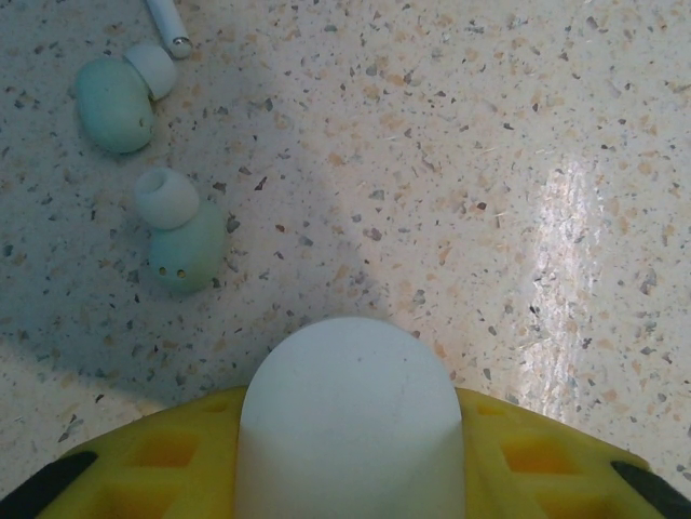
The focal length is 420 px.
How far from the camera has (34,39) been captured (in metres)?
0.108

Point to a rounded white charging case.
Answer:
(346,415)

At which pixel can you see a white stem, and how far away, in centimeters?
(167, 24), 10.4 centimeters

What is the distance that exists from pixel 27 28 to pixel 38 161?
0.036 metres

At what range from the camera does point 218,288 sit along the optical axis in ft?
0.328

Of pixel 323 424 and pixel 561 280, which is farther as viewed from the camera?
pixel 561 280

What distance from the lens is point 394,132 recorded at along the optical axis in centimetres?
10.5

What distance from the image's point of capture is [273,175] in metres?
0.104

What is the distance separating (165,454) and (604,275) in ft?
0.333

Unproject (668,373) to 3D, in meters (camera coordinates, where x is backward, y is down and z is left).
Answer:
(-0.098, 0.027, -0.076)

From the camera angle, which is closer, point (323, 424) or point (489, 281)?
point (323, 424)

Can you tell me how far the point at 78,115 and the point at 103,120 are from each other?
0.020m

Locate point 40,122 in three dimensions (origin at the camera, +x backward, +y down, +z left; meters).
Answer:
(-0.105, -0.034, 0.077)

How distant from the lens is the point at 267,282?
0.100m

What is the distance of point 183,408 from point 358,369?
0.111ft

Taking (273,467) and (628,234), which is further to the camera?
(628,234)

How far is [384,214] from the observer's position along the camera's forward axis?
10.2 cm

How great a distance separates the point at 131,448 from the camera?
64 millimetres

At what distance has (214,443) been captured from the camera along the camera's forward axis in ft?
0.217
